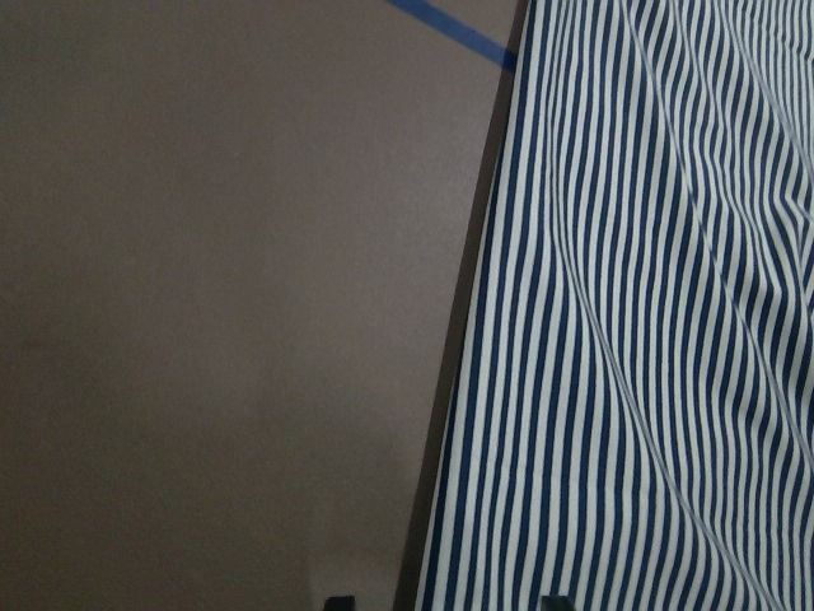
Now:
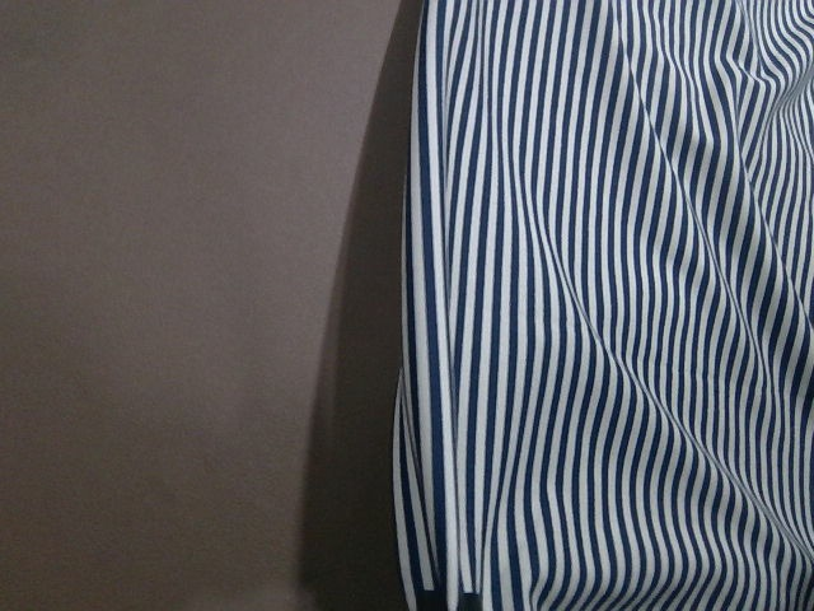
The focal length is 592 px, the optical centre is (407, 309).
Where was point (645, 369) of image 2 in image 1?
[719, 533]
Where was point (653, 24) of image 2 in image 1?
[714, 169]
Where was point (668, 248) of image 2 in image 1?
[740, 402]
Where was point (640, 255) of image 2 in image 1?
[711, 411]
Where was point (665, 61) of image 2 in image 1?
[729, 209]
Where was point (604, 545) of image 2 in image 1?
out of view
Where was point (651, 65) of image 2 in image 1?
[716, 213]
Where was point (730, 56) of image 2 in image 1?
[789, 196]
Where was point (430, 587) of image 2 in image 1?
out of view
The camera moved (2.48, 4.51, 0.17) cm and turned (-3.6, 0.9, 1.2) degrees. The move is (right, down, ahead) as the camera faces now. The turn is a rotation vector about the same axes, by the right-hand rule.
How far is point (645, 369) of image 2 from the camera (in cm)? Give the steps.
Match in image 1: (719, 533)
Lens distortion: small
Corrected for the turn = (719, 533) rotated by (3.6, -0.9, -1.2) degrees = (705, 484)
Disparity in y = 484 - 369 = 115 px
Pixels from centre = 484 - 309 = 175 px
Depth = (focal length · move down - pixels from centre · move ahead) / disparity = (592 · 4.51 - 175 · 0.17) / 115 = (2669.92 - 29.75) / 115 = 2640.17 / 115 = 23.0 cm
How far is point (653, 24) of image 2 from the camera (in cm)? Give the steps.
Match in image 1: (714, 169)
Lens distortion: small
Corrected for the turn = (714, 169) rotated by (3.6, -0.9, -1.2) degrees = (704, 124)
Disparity in y = 124 - 24 = 100 px
Pixels from centre = 124 - 309 = -185 px
Depth = (focal length · move down - pixels from centre · move ahead) / disparity = (592 · 4.51 - (-185) · 0.17) / 100 = (2669.92 - (-31.45)) / 100 = 2701.37 / 100 = 27.0 cm
